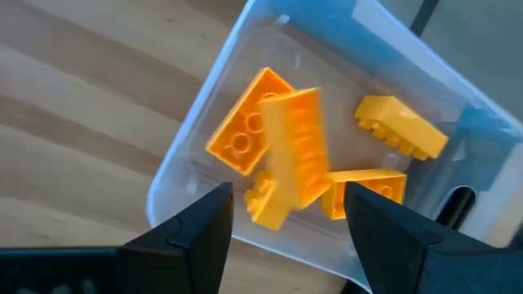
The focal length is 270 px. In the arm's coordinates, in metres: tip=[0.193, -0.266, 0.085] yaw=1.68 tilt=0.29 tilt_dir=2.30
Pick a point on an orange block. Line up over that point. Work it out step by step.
Orange block: at (237, 144)
Going straight down, the gripper lands at: (260, 159)
Offset right in the picture ≈ -0.014 m
Offset up in the picture ≈ 0.011 m
Picture right, in the arm's axes = (cos(yaw), sin(yaw)) = (cos(1.68), sin(1.68)) = (-0.109, 0.994)
Picture up, in the arm's axes = (-sin(yaw), cos(yaw)) = (-0.994, -0.109)
Move = offset right × picture right + offset up × picture up = -0.014 × (-0.109, 0.994) + 0.011 × (-0.994, -0.109) = (-0.009, -0.015) m
Target = tip + move = (0.193, -0.266) + (-0.009, -0.015) = (0.184, -0.281) m
Distance to move = √((-0.009)² + (-0.015)²) = 0.017 m
Lined up before the move (within 0.02 m)? 0.017 < 0.02, so yes
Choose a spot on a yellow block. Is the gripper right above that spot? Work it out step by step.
Yellow block: at (386, 117)
Going straight down, the gripper lands at: (260, 159)
Offset right in the picture ≈ 0.093 m
Offset up in the picture ≈ 0.025 m
Picture right, in the arm's axes = (cos(yaw), sin(yaw)) = (cos(1.68), sin(1.68)) = (-0.109, 0.994)
Picture up, in the arm's axes = (-sin(yaw), cos(yaw)) = (-0.994, -0.109)
Move = offset right × picture right + offset up × picture up = 0.093 × (-0.109, 0.994) + 0.025 × (-0.994, -0.109) = (-0.035, 0.090) m
Target = tip + move = (0.193, -0.266) + (-0.035, 0.090) = (0.158, -0.176) m
Distance to move = √((-0.035)² + 0.090²) = 0.097 m
Lined up (within 0.02 m)? 0.097 ≥ 0.02, so no
